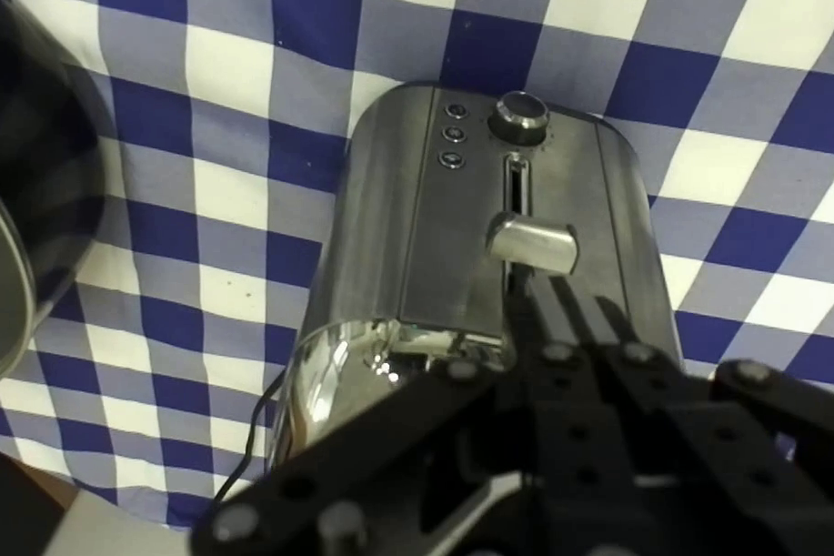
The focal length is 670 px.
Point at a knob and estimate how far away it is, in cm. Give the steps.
Position in the image: (521, 115)
Opposite edges: (494, 107), (547, 131)
Span in pixels = sqrt((547 - 494)^2 + (131 - 107)^2) = 58 px
Real span ≈ 2.6 cm
Depth = focal length * real span / span in pixels = 670 * 2.6 / 58 = 30.0 cm
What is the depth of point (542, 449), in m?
0.095
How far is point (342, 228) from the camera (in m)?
0.270
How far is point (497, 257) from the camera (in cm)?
22.4
